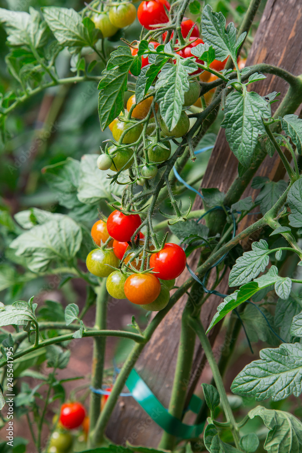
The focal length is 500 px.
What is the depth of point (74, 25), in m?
0.512
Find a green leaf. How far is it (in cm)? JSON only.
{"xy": [114, 85], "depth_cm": 38.4}
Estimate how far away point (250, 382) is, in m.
0.378
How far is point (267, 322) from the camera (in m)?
0.503
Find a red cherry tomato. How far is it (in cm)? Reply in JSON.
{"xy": [142, 288], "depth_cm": 38.7}
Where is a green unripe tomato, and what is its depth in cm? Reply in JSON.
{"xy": [101, 262], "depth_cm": 43.6}
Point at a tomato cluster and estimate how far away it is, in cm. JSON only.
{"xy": [132, 262], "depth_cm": 42.3}
